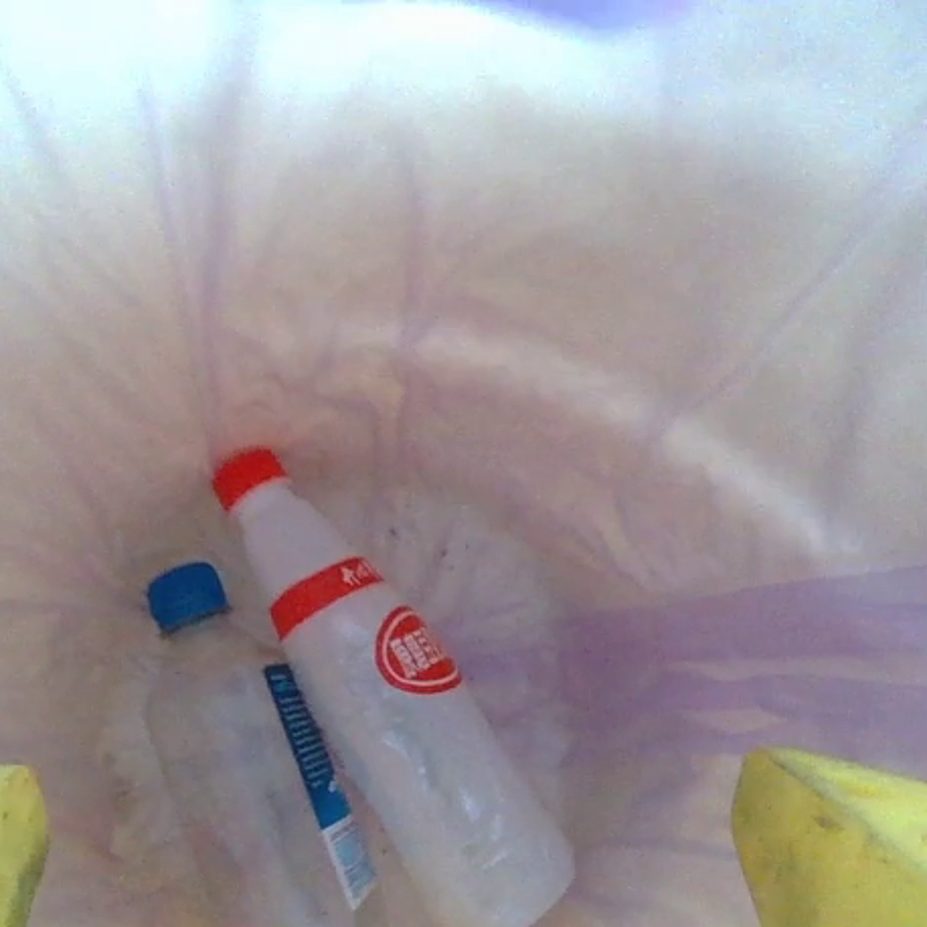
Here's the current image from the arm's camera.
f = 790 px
<question>Is the 70 millimetres finger gap too small to fit the red-capped bottle @ 389,729?
(A) No (B) Yes</question>
<answer>(A)</answer>
<question>For the red-capped bottle @ 389,729 to end up at the blue-capped bottle @ 227,780, does it shift right or left?
(A) left (B) right</question>
<answer>(A)</answer>
